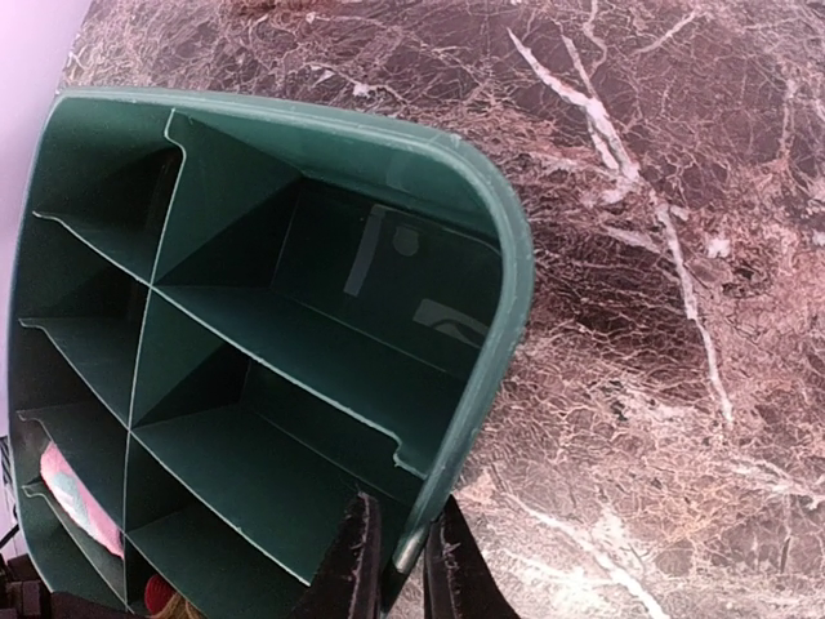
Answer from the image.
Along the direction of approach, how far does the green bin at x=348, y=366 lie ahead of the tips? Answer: 5.4 centimetres in the pointing direction.
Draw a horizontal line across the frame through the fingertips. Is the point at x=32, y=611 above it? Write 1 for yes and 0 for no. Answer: 0.
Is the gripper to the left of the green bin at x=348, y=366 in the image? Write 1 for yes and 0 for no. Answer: 0
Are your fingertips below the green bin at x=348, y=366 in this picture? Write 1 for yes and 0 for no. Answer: 1.
